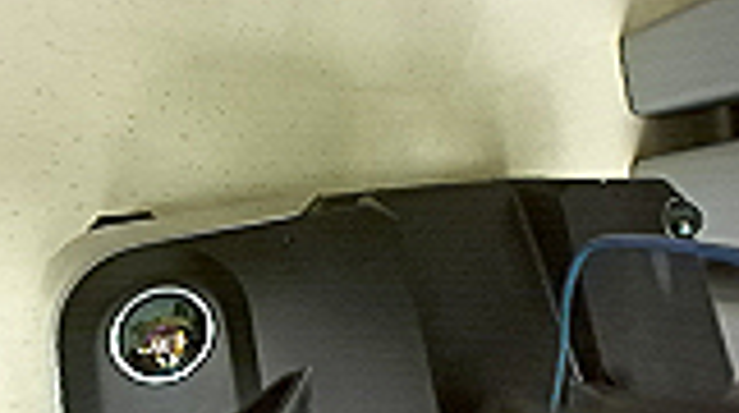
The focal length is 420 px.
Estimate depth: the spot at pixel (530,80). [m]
0.830 m.

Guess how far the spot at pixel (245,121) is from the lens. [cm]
55.8 cm.

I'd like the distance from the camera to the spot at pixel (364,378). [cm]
29.2 cm.

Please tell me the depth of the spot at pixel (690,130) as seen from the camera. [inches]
43.2 in.

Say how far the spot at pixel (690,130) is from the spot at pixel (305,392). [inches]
52.4 in.

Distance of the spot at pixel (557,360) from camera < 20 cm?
No.

